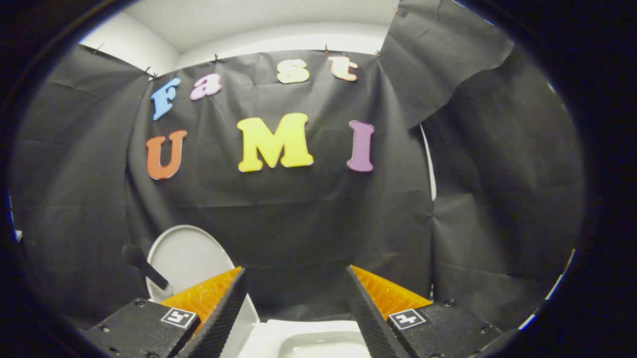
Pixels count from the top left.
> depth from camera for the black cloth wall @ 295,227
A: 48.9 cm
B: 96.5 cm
B
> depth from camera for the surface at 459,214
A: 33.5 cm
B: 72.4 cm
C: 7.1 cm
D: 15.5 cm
B
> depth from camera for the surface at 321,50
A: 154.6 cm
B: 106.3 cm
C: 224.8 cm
B
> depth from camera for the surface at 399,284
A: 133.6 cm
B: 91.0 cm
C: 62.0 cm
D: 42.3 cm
B
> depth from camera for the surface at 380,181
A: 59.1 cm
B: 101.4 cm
B
